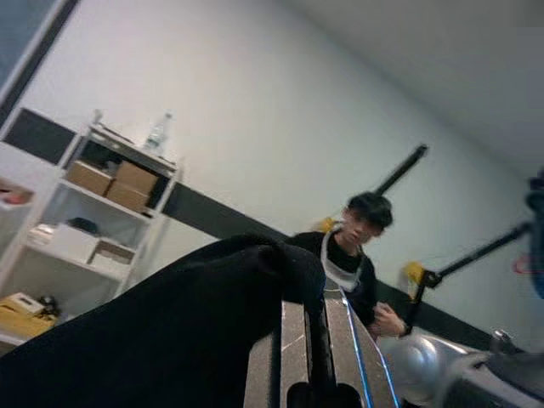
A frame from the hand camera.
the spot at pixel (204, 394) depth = 94mm.
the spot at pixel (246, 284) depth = 99mm.
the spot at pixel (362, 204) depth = 1362mm.
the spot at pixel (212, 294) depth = 102mm.
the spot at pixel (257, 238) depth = 125mm.
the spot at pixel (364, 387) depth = 66mm.
